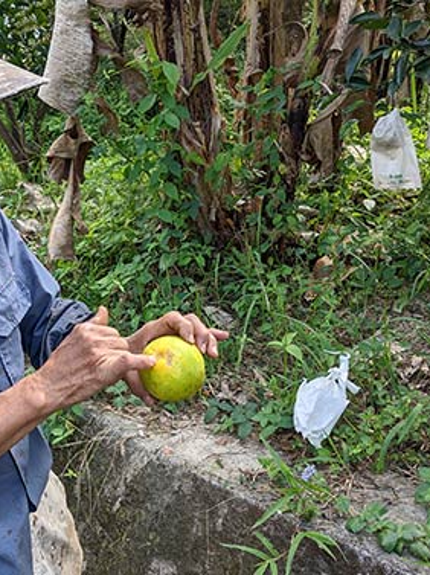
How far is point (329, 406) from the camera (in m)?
2.479
